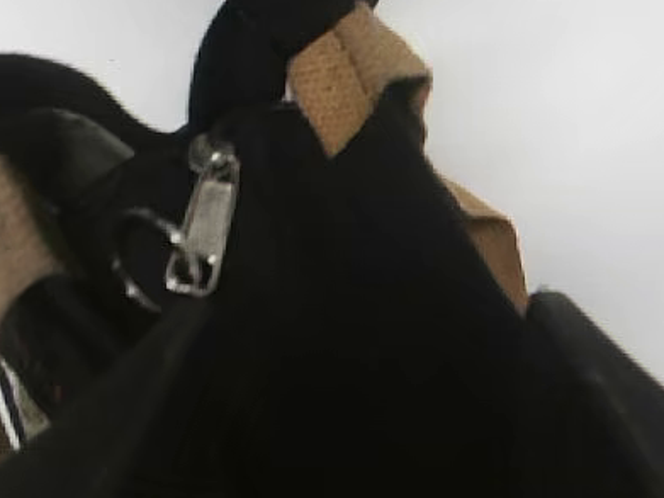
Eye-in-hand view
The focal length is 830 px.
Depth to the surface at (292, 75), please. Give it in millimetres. About 202 millimetres
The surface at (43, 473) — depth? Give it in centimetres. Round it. About 8 centimetres
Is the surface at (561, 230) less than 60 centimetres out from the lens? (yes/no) Yes
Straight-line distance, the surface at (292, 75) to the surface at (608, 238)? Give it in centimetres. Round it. About 21 centimetres
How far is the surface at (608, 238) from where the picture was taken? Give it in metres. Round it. About 0.36 metres
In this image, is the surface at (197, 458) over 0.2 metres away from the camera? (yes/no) No
